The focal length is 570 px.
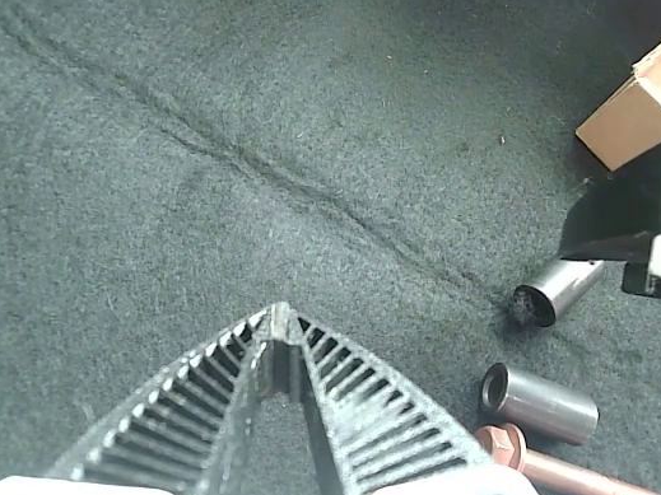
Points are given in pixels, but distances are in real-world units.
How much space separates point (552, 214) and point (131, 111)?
22.3 cm

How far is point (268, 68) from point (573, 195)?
0.183m

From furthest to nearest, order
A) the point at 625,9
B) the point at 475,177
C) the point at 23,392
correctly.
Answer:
the point at 625,9 > the point at 475,177 > the point at 23,392

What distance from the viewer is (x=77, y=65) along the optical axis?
0.283 metres

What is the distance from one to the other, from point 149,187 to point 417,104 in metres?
0.153

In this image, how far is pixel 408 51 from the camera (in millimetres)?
341

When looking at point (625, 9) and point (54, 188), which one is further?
point (625, 9)

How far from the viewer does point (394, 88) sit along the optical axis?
1.064ft

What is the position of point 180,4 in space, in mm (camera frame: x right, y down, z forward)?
(-82, -133, 314)

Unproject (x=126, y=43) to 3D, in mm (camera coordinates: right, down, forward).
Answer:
(-104, -104, 294)

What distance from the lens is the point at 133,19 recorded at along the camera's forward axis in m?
0.302

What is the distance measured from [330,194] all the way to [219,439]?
200 mm

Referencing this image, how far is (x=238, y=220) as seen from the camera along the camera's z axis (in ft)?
0.891

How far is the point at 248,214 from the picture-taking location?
0.897 ft

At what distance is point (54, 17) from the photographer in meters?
0.292

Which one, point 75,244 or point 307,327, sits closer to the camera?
point 307,327

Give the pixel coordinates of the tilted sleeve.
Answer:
[558,290]

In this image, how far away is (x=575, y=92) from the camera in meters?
0.362
